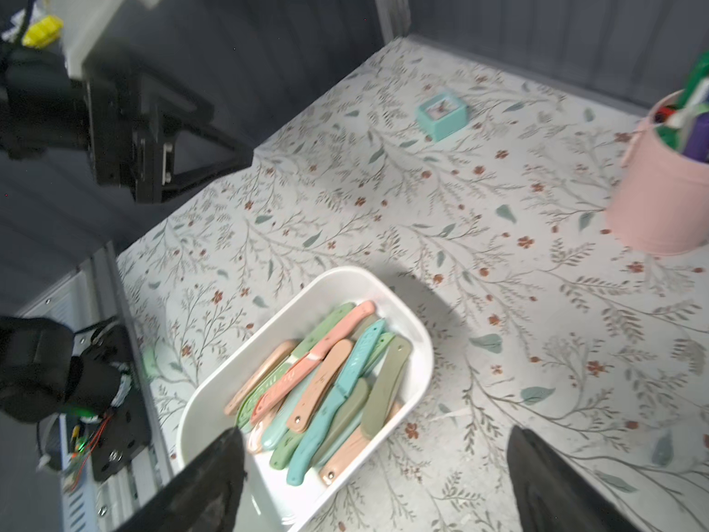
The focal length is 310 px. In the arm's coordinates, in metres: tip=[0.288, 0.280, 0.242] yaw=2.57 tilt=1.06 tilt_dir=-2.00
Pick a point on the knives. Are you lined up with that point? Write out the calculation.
Knives: at (323, 384)
Where the gripper would land if it went straight down: (442, 474)
Offset right in the image ≈ -0.114 m
Offset up in the image ≈ 0.073 m
Image right, in the arm's axes = (cos(yaw), sin(yaw)) = (cos(2.57), sin(2.57)) = (-0.841, 0.541)
Image up, in the arm's axes = (-sin(yaw), cos(yaw)) = (-0.541, -0.841)
Move = offset right * image right + offset up * image up = -0.114 * (-0.841, 0.541) + 0.073 * (-0.541, -0.841) = (0.056, -0.123) m
Goal = tip + move = (0.288, 0.280) + (0.056, -0.123) = (0.344, 0.157) m
Length of the move = sqrt(0.056^2 + (-0.123)^2) = 0.135 m
Lined up (within 0.02 m)? 0.135 >= 0.02, so no
